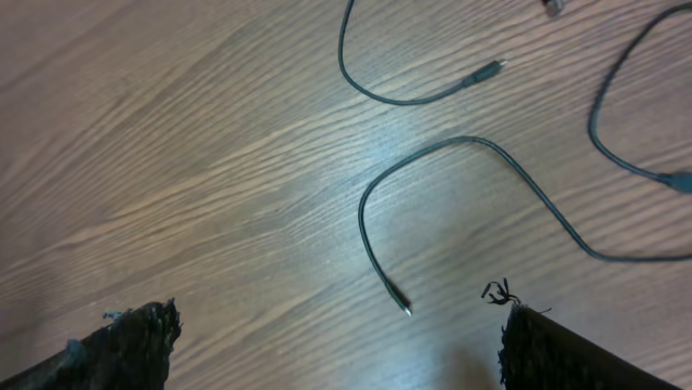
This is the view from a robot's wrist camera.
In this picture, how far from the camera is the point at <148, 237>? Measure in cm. 38.9 centimetres
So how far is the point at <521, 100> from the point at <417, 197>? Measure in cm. 12.7 centimetres
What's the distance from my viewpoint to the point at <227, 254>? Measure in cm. 36.9 centimetres
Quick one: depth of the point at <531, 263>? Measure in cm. 31.0 centimetres
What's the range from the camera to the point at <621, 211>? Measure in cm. 29.6 centimetres
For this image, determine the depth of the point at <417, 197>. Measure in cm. 33.0 centimetres
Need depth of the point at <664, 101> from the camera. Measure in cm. 29.1 centimetres
